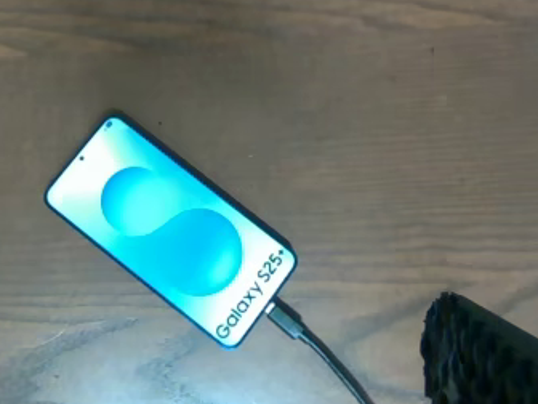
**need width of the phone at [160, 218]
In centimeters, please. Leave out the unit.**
7.7

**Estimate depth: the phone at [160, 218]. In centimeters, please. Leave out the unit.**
33.4

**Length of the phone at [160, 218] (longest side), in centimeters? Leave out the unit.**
15.5

